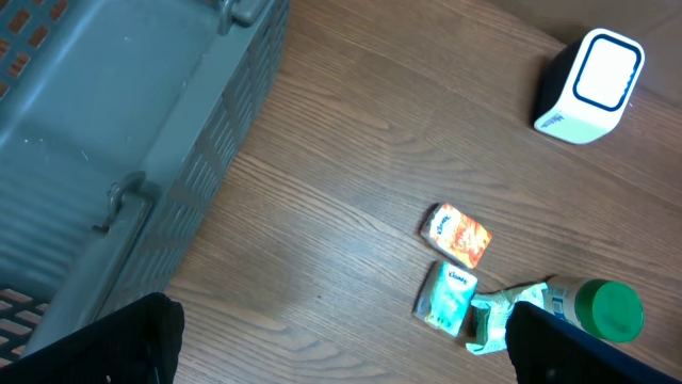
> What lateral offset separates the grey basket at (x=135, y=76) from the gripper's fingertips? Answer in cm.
Left 23.7 centimetres
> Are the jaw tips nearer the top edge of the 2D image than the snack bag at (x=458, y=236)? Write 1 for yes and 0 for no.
0
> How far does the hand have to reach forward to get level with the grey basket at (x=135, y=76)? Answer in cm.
34.1 centimetres
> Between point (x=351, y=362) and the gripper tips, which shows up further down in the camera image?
Point (x=351, y=362)
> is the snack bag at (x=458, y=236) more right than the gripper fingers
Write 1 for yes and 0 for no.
1
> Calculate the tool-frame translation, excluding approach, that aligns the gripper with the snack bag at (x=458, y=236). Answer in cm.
Right 14.1 centimetres, then down 16.0 centimetres
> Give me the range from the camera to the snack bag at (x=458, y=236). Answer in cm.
42.2 centimetres
